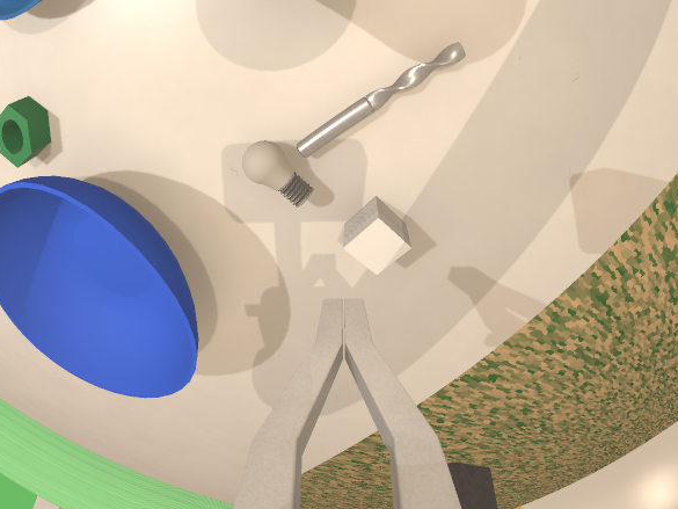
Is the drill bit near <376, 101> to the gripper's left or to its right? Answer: right
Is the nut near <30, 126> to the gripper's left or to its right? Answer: left
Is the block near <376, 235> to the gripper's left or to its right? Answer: right
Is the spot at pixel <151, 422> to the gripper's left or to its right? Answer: left
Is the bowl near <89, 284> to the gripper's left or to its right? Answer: left
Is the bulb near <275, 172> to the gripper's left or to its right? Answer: left
